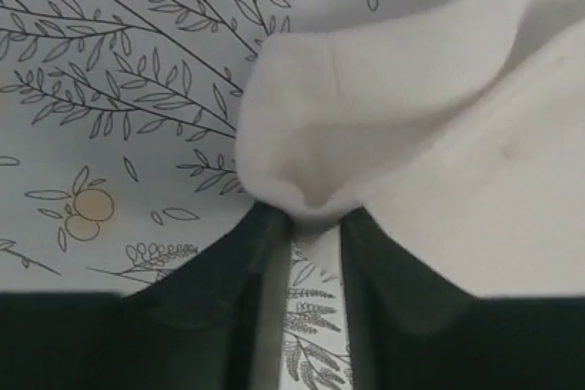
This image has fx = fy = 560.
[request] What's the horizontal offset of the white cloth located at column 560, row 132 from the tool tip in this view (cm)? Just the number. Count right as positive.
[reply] 6.8
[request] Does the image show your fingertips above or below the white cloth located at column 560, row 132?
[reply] below
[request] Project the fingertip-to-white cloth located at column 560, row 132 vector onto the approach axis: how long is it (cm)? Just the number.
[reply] 1.7
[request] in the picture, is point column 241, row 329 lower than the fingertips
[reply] yes
